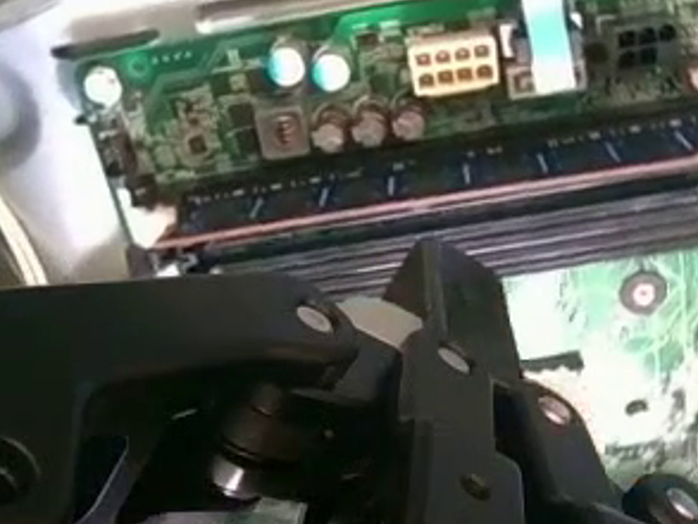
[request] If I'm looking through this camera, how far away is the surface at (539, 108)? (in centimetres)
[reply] Close to 21.3 cm.
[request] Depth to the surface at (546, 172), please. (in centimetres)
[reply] The depth is 19.6 cm.
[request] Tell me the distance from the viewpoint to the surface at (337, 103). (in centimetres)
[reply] 21.5 cm, roughly.
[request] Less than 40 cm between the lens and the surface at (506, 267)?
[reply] yes
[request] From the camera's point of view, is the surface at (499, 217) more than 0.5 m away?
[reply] no
